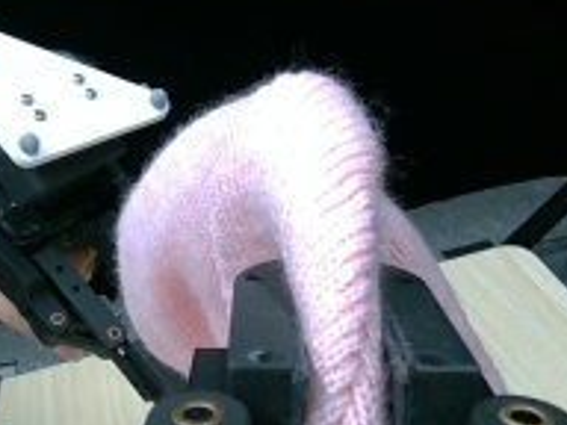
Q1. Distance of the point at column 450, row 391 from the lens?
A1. 7.5cm

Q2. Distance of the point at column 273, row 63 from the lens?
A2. 113.9cm

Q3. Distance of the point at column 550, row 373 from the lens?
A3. 50.6cm

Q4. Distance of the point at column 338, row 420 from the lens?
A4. 7.8cm

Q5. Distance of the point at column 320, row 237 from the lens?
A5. 8.8cm

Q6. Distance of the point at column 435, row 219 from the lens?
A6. 164.6cm

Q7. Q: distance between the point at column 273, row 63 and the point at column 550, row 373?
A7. 77.5cm

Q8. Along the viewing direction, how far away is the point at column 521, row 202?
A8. 168.3cm

